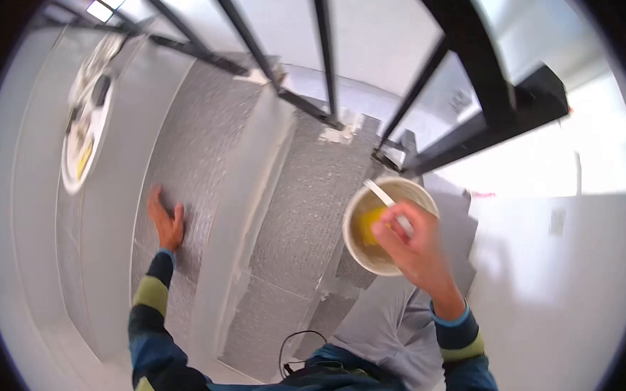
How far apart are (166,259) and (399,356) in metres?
0.642

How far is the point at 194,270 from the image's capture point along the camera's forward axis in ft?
1.497

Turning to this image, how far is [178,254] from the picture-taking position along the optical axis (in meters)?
0.459

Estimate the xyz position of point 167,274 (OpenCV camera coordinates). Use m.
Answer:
(-0.337, 0.176, 0.398)

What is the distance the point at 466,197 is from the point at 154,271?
7.530ft

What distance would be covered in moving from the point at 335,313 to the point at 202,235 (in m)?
0.651

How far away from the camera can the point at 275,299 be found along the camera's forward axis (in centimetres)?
64.5

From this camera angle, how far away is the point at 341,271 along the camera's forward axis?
0.820 metres

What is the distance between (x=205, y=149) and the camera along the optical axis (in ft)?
1.499

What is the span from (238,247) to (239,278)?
0.350 ft

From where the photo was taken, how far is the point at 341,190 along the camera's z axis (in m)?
0.629

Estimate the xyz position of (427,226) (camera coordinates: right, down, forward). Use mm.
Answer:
(129, 33, 218)

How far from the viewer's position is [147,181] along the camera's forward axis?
478 millimetres

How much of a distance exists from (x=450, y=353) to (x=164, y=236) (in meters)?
0.642

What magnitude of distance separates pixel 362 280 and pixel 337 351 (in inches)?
15.34

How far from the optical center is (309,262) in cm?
63.3

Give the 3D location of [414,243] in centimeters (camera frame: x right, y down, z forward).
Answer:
(11.3, 5.2, 21.8)

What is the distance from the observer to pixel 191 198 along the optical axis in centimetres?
46.1
